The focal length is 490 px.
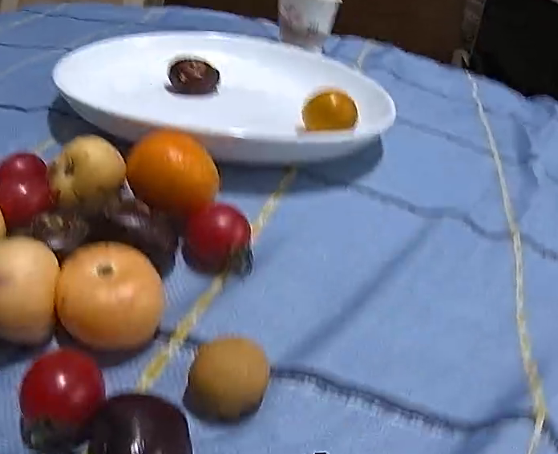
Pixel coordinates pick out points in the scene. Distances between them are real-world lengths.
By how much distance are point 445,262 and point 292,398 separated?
0.137 m

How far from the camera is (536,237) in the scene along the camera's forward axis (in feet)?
1.052

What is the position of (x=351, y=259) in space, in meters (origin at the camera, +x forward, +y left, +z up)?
(0.254, -0.038, -0.016)

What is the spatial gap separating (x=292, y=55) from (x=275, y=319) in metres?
0.330

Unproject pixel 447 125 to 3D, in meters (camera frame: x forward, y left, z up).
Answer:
(0.478, -0.172, 0.108)

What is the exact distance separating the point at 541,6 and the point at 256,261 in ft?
4.189

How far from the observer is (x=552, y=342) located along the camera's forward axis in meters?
0.231

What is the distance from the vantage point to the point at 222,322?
0.661ft

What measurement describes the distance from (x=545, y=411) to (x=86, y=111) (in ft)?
0.968

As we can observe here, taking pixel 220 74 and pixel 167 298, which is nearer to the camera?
pixel 167 298

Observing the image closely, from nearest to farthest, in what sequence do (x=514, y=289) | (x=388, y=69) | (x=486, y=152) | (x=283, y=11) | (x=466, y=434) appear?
1. (x=466, y=434)
2. (x=514, y=289)
3. (x=486, y=152)
4. (x=283, y=11)
5. (x=388, y=69)

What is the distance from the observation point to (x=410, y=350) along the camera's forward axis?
207 millimetres

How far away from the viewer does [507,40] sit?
116.4 cm

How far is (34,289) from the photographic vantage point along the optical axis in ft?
0.511

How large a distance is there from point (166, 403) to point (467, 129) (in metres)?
0.446

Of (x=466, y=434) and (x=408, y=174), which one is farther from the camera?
(x=408, y=174)

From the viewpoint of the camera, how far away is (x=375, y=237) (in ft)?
0.906

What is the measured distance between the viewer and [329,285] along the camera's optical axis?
0.767 ft

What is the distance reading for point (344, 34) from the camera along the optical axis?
4.367ft

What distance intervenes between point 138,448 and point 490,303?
7.83 inches

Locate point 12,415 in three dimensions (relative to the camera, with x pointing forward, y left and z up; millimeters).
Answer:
(145, 93, -63)

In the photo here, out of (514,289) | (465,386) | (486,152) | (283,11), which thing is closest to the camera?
(465,386)

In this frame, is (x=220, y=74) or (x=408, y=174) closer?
(x=408, y=174)
